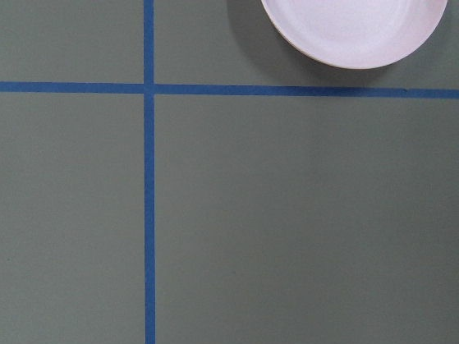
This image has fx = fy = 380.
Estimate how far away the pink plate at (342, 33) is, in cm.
38.0
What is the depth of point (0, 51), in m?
0.37
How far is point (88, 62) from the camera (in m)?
0.38
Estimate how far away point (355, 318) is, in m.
0.40
